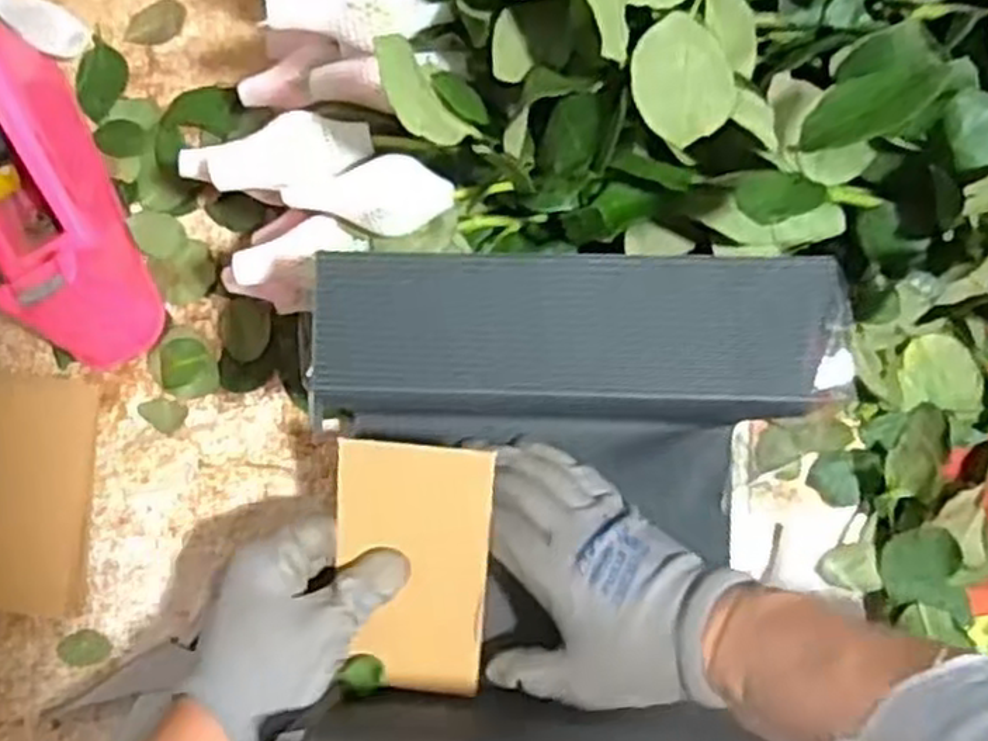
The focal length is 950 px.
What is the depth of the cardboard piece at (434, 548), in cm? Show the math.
Edges: (413, 444), (400, 691)
Real span: about 13.0 cm
Span in the image = sqrt((413 - 400)^2 + (691 - 444)^2) = 247 px
Depth = focal length * real span / span in the image = 950 * 13.0 / 247 = 50.0 cm
